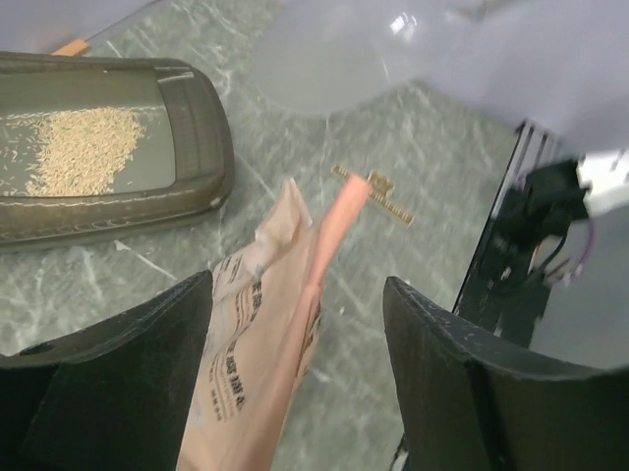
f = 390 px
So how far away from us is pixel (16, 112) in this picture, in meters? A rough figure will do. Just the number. 0.53
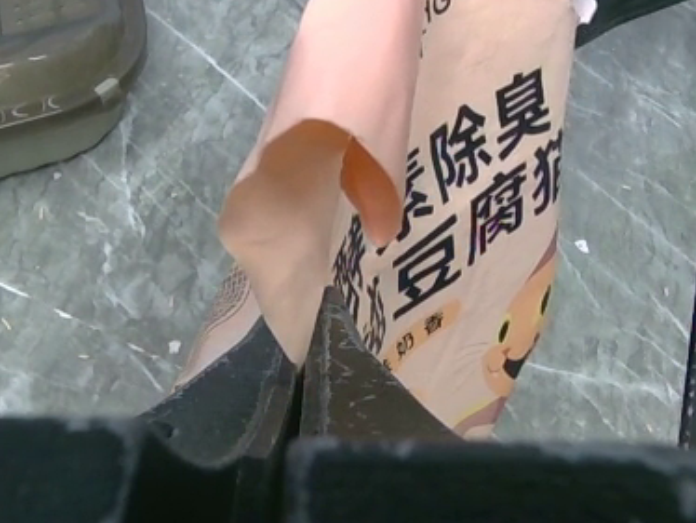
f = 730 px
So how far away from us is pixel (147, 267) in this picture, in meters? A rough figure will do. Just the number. 0.38
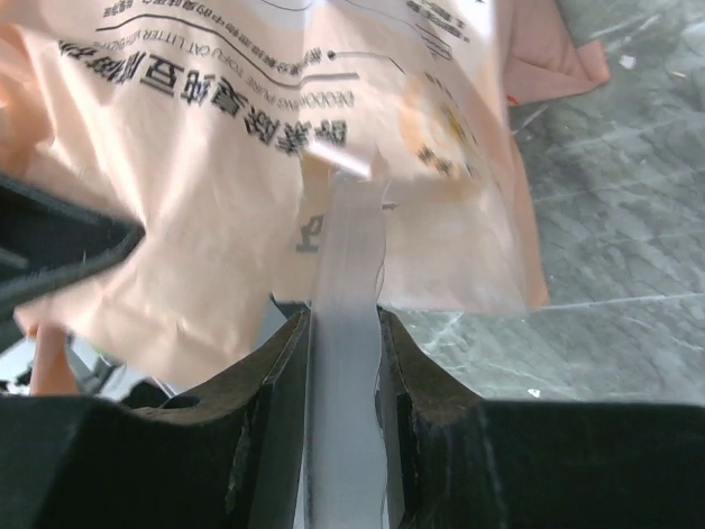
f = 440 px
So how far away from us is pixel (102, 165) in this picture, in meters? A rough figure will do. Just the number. 0.14
